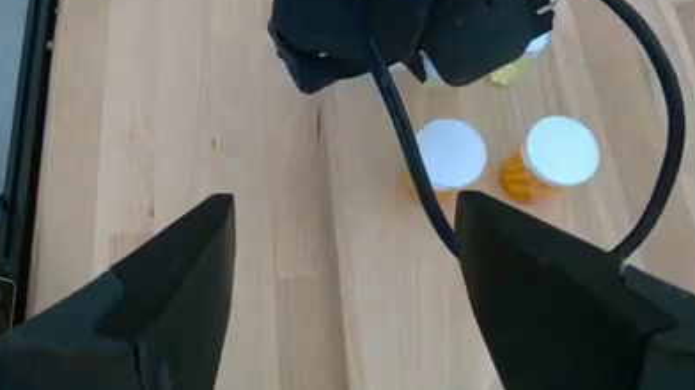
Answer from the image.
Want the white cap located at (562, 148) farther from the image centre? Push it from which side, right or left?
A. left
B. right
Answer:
A. left
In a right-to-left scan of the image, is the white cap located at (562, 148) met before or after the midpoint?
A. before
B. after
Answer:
A. before
